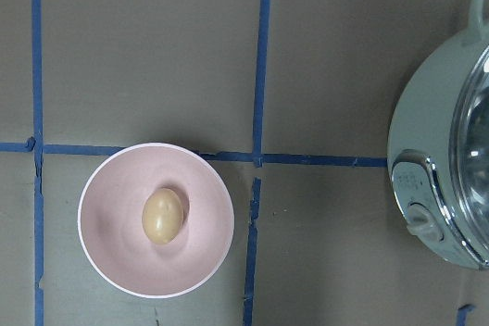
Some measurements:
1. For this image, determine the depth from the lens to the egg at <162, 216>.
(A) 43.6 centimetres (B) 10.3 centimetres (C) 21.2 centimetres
A
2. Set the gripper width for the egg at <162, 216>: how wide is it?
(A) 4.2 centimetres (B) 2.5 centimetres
A
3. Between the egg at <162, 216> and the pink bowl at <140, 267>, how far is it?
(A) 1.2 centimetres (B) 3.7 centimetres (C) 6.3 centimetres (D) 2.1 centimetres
C
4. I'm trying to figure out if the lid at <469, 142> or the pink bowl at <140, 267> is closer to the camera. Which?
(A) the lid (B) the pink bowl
A
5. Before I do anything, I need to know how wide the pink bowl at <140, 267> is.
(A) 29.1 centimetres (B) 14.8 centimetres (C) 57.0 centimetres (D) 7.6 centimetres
B
